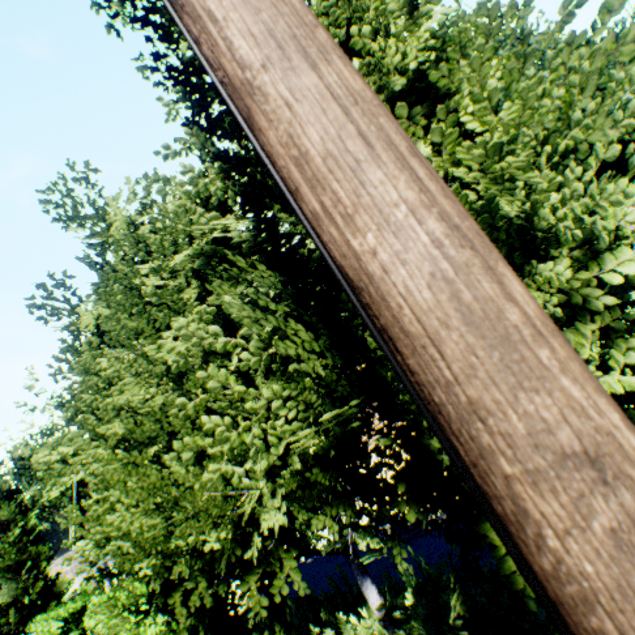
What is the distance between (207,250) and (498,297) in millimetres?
2569

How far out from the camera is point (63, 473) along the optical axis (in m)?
5.87

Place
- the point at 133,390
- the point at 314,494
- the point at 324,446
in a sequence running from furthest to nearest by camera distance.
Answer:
the point at 133,390 > the point at 324,446 > the point at 314,494

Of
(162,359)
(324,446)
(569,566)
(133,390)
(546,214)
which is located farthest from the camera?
(162,359)

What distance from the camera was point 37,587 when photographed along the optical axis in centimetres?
4117

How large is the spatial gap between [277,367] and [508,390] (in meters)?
3.73

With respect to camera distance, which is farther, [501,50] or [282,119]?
[501,50]

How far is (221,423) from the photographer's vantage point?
2.47m

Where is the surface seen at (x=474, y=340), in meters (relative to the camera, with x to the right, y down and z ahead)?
(0.19, 0.03, 0.51)

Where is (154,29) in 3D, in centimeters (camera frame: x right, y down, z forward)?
(-134, -238, 328)

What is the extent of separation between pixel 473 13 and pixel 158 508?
501cm

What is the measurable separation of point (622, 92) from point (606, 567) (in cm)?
151

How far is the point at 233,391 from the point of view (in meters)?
3.74

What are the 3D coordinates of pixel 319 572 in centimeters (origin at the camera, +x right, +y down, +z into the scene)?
(7, 676, 1183)

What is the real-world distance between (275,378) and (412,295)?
13.5 feet

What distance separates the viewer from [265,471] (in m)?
4.45

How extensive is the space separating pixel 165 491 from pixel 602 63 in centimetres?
461

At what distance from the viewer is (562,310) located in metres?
2.04

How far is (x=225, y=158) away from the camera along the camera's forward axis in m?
3.23

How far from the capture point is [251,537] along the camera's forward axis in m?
4.40

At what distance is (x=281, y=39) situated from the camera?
0.62 metres

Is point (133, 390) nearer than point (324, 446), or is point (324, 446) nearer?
point (324, 446)

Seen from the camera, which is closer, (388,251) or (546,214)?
(388,251)
